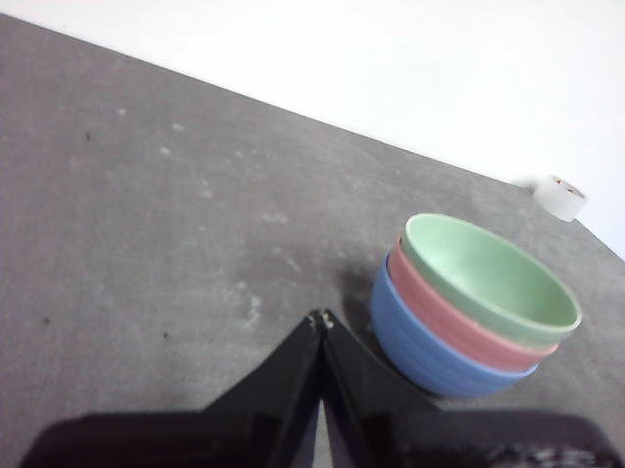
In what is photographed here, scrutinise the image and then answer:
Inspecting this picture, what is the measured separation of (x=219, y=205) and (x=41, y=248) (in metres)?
0.184

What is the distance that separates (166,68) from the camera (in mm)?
736

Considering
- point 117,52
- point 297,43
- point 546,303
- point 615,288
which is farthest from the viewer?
point 615,288

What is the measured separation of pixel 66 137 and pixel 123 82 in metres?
0.194

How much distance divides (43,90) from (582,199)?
3.439 ft

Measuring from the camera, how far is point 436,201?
78.0 cm

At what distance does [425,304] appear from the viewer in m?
0.320

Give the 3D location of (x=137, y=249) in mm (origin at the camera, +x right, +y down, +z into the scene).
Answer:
(-145, 13, 377)

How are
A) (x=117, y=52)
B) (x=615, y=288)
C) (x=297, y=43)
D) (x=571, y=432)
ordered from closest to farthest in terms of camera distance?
(x=571, y=432) → (x=117, y=52) → (x=297, y=43) → (x=615, y=288)

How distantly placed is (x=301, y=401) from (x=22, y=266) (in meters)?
0.298

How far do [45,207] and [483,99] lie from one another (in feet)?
2.721

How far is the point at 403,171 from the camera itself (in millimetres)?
835

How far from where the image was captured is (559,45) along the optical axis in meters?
0.877

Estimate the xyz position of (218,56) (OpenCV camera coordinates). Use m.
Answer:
(-0.154, -0.290, 0.742)

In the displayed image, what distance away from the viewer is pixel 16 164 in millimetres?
398

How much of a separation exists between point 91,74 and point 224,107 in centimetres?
18.8

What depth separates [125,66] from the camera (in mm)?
669

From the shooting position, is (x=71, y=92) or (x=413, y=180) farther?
(x=413, y=180)

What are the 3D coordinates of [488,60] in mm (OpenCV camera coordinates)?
(339, -334, 865)

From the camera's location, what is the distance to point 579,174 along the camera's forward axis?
3.714 ft

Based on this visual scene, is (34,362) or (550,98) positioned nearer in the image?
(34,362)

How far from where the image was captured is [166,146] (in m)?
0.536

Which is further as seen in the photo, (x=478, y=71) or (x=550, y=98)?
(x=550, y=98)
